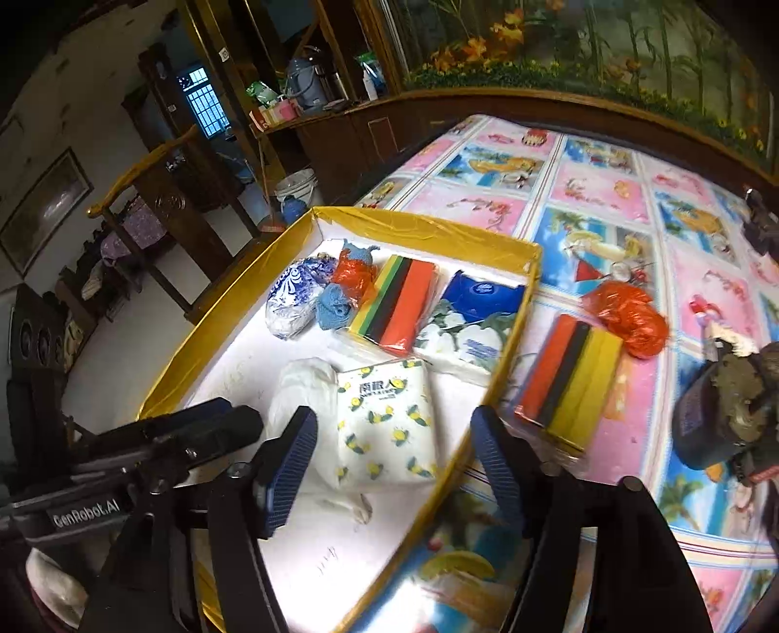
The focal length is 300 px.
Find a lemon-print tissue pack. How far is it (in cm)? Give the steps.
Location: (385, 407)
Edge pixels: (337, 428), (433, 420)
Apparent size = √((433 − 337)² + (428 − 420)²) = 96 px
Actual size ≈ 5.2 cm
Depth = focal length × actual size / apparent size = 300 × 5.2 / 96 = 16.2 cm
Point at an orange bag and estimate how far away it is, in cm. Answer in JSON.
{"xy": [621, 304], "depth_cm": 15.3}
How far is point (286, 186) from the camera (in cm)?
164.3
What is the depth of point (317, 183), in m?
1.611
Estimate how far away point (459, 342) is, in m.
0.171
